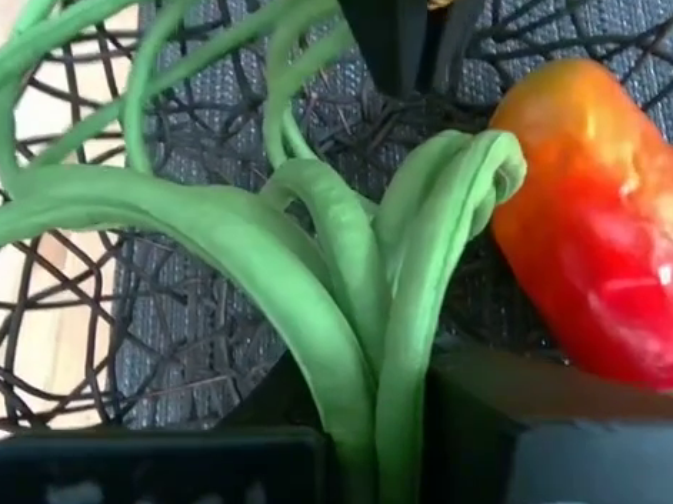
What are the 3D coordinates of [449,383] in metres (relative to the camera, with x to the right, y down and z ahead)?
(0.015, 0.017, 0.061)

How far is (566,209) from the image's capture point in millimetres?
157

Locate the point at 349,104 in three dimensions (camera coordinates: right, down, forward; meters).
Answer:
(0.006, -0.076, 0.240)

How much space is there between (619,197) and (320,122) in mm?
142

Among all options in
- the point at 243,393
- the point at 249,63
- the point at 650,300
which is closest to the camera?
the point at 650,300

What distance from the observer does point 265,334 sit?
0.727ft

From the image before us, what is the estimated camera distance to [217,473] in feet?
0.11

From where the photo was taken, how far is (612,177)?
0.503ft

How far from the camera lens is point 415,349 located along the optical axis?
7.1 centimetres

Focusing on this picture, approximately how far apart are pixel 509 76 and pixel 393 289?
0.18m

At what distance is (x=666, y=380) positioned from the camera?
0.490ft

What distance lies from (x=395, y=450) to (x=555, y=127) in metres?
0.14

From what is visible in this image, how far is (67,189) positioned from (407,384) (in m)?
0.07

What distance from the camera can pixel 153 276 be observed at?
23.8 cm

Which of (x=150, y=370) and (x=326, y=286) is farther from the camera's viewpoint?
(x=150, y=370)

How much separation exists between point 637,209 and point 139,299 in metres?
0.22

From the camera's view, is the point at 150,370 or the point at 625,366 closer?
the point at 625,366

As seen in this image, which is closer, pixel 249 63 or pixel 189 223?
pixel 189 223

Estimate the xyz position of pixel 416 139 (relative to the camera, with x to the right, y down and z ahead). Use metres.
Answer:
(0.038, -0.055, 0.229)

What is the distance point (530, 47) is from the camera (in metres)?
0.23

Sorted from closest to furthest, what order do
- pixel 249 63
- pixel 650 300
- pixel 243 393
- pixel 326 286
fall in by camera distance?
pixel 326 286 < pixel 650 300 < pixel 243 393 < pixel 249 63

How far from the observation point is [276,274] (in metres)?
0.07

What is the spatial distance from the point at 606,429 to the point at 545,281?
0.14m
